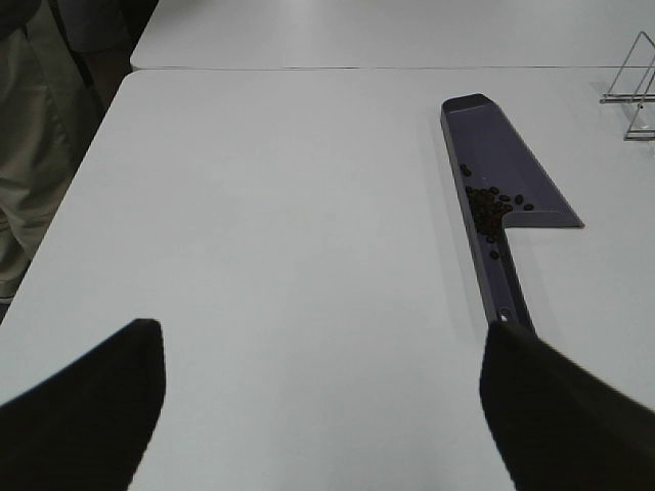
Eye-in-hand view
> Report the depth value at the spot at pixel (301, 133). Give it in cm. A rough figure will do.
58cm or so.
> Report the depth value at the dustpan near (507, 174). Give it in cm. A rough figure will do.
53cm or so.
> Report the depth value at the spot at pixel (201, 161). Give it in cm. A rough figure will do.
55cm or so.
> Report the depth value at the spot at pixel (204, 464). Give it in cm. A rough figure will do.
35cm or so.
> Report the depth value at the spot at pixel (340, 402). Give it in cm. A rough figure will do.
37cm or so.
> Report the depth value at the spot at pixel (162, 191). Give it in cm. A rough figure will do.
52cm or so.
